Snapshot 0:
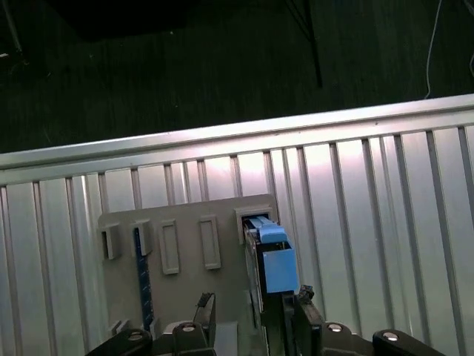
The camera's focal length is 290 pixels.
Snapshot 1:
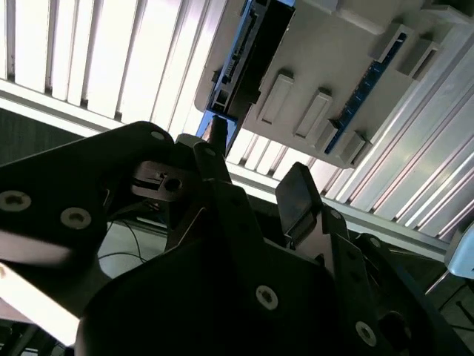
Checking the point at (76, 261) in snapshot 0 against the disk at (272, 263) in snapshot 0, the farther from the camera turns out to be the point at (76, 261) in snapshot 0.
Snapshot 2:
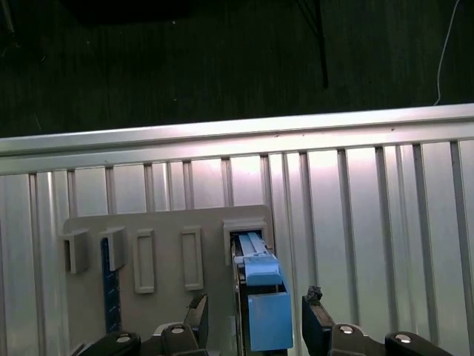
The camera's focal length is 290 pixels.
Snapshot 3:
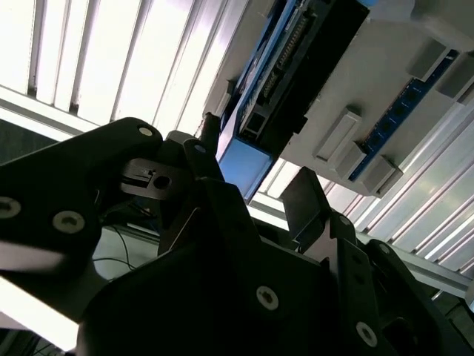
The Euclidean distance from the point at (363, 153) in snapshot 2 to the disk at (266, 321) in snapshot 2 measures 8.7 inches.
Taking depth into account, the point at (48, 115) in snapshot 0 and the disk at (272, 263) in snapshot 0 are 50.6 inches apart.
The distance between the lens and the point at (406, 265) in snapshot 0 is 13.6 inches.
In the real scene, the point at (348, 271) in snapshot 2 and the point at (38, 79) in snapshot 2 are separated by 50.9 inches, point to point.
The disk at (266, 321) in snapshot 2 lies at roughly 5.5 inches from the camera.
